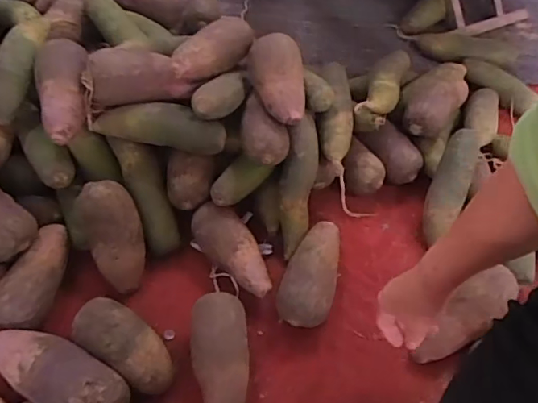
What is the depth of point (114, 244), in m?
0.662
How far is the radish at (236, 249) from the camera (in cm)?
70.9
